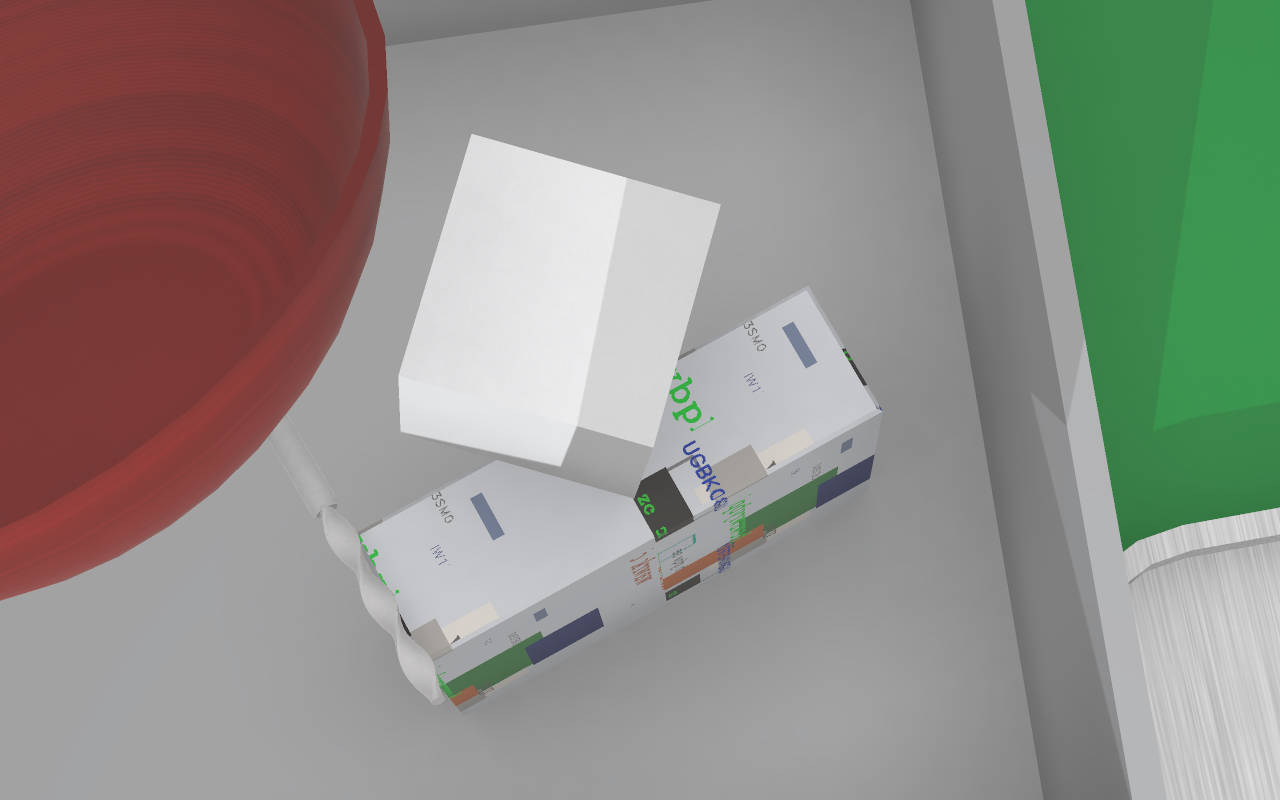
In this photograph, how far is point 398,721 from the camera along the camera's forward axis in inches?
21.79

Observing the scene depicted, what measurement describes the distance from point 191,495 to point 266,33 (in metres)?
0.10

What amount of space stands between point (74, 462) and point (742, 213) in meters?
0.17

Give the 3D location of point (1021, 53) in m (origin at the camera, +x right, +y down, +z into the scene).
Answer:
(0.062, -0.057, 0.457)

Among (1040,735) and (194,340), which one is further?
(1040,735)

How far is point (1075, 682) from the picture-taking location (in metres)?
0.47

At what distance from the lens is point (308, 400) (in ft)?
1.87

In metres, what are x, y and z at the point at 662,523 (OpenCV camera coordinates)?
(0.004, 0.022, 0.487)

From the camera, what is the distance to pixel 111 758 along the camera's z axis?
55.4cm

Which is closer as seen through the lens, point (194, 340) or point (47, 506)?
point (47, 506)

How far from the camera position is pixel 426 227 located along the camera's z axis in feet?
1.89

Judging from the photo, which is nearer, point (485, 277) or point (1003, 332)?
point (485, 277)

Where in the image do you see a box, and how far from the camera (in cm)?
[614,559], 48.7 cm

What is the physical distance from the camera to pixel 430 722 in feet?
1.81

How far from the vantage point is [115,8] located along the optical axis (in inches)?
19.18

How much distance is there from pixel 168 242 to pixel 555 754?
0.14 m

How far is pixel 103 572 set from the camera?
0.56m

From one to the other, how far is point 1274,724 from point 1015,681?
0.167ft
